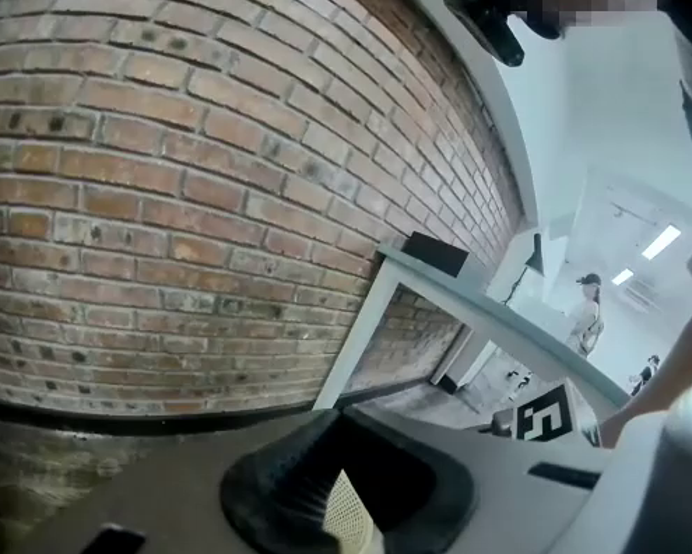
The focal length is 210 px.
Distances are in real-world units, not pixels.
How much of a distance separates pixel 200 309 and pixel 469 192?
1003mm

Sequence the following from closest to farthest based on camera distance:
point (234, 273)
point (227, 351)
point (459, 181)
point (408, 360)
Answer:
1. point (234, 273)
2. point (227, 351)
3. point (459, 181)
4. point (408, 360)

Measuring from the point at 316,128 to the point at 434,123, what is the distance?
39.4 cm

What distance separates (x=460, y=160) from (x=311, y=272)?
0.675 metres

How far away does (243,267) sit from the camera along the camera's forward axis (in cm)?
43.2

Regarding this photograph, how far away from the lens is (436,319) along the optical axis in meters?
1.073

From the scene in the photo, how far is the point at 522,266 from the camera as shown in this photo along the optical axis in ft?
4.148

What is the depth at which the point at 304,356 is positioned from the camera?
0.635 metres

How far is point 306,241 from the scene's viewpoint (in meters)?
0.496

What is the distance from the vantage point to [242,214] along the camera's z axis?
392 millimetres

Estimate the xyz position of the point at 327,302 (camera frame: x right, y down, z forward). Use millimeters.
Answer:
(-52, 74, 604)

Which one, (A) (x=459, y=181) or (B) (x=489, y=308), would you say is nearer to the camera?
(B) (x=489, y=308)

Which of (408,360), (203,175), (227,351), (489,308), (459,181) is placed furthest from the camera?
(408,360)

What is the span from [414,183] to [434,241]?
183mm

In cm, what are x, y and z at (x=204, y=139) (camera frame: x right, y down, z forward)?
(-24.2, -25.0, 30.1)

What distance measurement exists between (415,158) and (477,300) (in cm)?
43.9

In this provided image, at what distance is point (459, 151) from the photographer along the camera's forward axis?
0.669m

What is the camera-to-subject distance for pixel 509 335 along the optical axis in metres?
0.338

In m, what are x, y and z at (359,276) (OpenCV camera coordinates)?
(0.042, -0.003, 0.634)

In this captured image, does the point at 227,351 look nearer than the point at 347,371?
Yes

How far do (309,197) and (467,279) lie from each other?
19.33 inches

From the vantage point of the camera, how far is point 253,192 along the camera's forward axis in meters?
0.388
